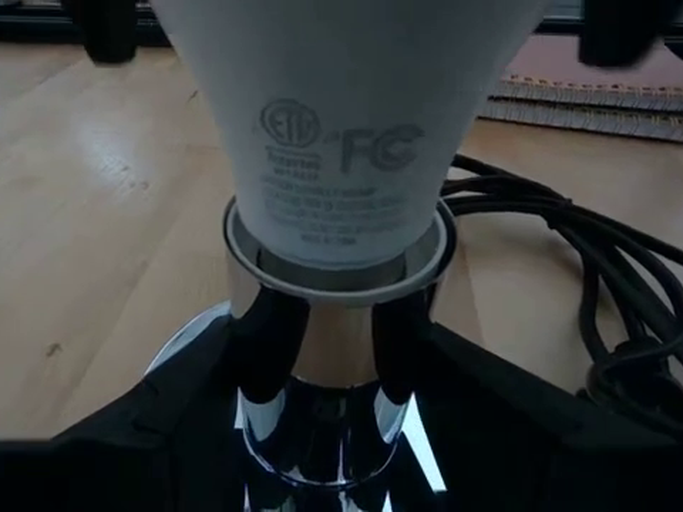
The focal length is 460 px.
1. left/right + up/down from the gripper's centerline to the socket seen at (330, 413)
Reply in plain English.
Approximately 0.0 inches right and 0.2 inches down.
